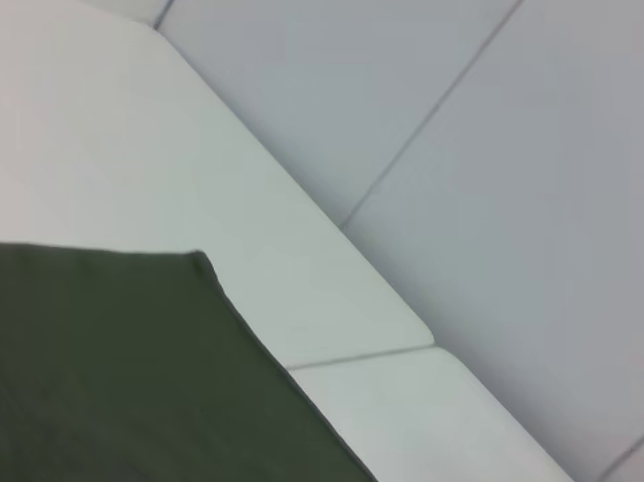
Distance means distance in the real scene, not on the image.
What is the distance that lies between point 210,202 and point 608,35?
0.429 m

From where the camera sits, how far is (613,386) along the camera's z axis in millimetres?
838

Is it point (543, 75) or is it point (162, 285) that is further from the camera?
point (543, 75)

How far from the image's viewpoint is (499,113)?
0.900 metres

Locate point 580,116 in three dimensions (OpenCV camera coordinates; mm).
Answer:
(261, -127, 859)

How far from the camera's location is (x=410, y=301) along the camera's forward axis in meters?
0.944

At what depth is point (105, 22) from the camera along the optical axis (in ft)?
3.293

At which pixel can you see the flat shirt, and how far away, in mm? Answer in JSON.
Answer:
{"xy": [58, 419], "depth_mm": 421}

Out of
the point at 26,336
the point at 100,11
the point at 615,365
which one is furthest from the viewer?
the point at 100,11

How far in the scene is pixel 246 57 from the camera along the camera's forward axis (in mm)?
1060

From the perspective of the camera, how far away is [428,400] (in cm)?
74.4

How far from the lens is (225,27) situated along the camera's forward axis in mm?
1075

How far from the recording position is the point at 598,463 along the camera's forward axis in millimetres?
842

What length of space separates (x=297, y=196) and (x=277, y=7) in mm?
254

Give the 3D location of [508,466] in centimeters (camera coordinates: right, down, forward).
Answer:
(16.6, 20.2, 74.0)

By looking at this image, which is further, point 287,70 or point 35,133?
point 287,70

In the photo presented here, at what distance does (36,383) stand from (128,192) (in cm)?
28.2

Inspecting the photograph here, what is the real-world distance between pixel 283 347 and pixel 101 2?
1.948 ft
